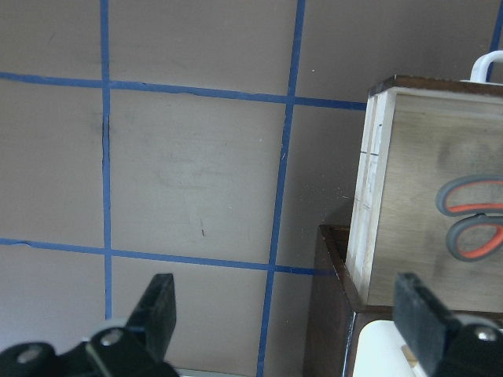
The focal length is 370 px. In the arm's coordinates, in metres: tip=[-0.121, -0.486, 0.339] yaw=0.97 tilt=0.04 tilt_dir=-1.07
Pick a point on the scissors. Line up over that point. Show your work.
Scissors: pixel (479, 220)
Spot straight below the gripper: (276, 155)
Error right in the image ≈ 0.204 m
Error up in the image ≈ -0.050 m
Image right, in the arm's axes = (cos(yaw), sin(yaw)) = (cos(0.97), sin(0.97)) = (0.565, 0.825)
Image up, in the arm's axes = (-sin(yaw), cos(yaw)) = (-0.825, 0.565)
Move = error right * image right + error up * image up = 0.204 * (0.565, 0.825) + (-0.050) * (-0.825, 0.565) = (0.157, 0.140) m
Goal = tip + move = (-0.121, -0.486) + (0.157, 0.140) = (0.036, -0.346) m
Distance to move = sqrt(0.157^2 + 0.140^2) = 0.210 m
Lined up before the move (within 0.02 m)? 0.210 >= 0.02, so no
